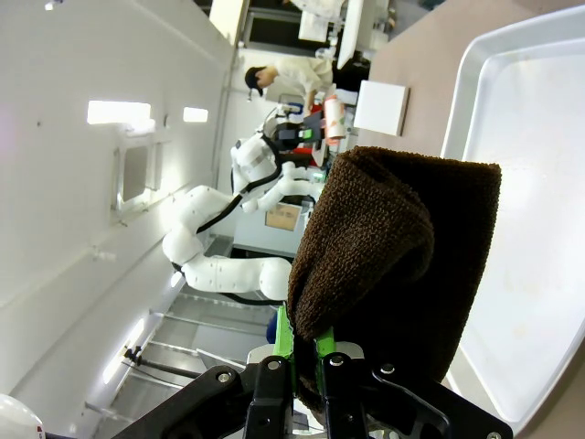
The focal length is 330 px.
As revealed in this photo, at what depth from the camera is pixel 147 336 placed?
3571 mm

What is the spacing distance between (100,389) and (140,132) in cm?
250.3

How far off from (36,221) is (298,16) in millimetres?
5634

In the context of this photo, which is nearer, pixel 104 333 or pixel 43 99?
pixel 43 99

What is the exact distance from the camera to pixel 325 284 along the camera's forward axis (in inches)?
4.43

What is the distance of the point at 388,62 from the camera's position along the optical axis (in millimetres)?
822

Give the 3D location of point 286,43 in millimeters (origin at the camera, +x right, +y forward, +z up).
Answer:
(-106, 5585, 3391)

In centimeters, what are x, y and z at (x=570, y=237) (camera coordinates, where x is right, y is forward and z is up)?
(21.3, 19.1, -0.9)

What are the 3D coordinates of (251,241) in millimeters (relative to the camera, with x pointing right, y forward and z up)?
(-620, 5101, -246)

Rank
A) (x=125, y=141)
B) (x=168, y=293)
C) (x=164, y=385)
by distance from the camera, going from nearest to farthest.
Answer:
1. (x=125, y=141)
2. (x=164, y=385)
3. (x=168, y=293)

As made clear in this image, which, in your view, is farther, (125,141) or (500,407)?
(125,141)

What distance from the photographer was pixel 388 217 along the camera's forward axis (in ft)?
0.341

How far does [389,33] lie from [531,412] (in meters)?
4.697

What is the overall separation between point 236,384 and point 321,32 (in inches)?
220.32

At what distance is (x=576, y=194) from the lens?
18.9cm

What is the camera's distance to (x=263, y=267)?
3.361ft

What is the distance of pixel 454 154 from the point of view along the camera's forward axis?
38.9 centimetres

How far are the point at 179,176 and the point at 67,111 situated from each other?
244.4cm

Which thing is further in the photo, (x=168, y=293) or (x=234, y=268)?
(x=168, y=293)

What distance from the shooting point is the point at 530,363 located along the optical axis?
206 mm

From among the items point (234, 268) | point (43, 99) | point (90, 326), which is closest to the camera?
point (234, 268)

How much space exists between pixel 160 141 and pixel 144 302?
1.849m

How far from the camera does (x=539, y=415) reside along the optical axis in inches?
6.83
